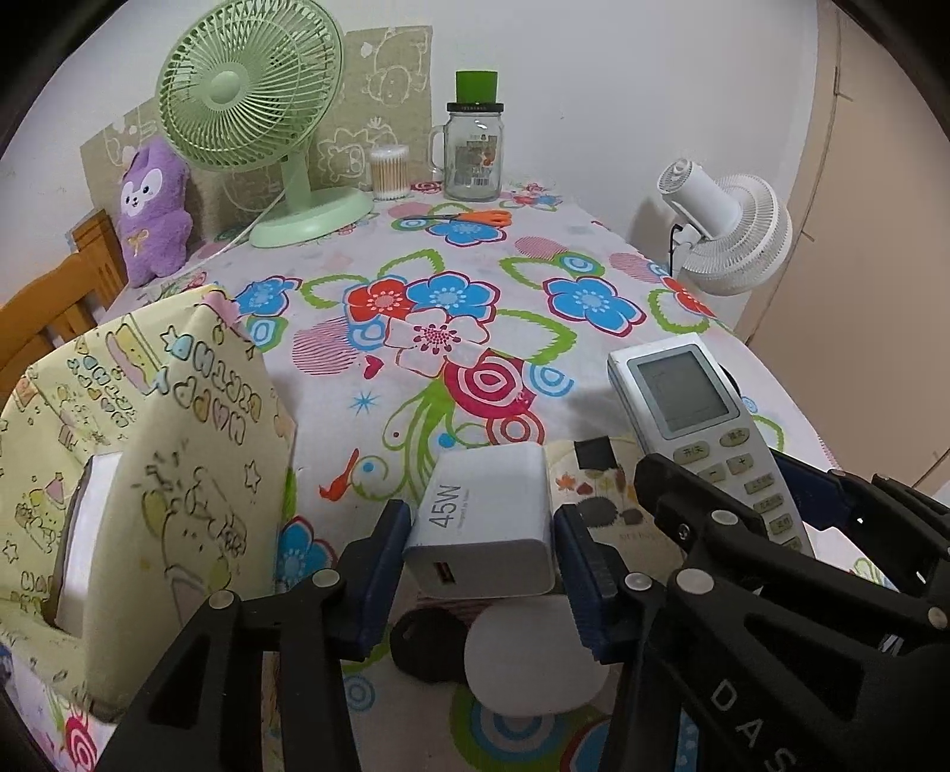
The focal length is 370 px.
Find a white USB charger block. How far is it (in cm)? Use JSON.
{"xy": [480, 540], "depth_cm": 10.3}
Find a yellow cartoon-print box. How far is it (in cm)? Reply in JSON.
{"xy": [170, 387], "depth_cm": 8.0}
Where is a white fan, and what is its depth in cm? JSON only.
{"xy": [734, 242], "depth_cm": 49.2}
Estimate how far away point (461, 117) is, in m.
0.339
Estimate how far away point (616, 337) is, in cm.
24.5
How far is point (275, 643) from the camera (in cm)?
6.1
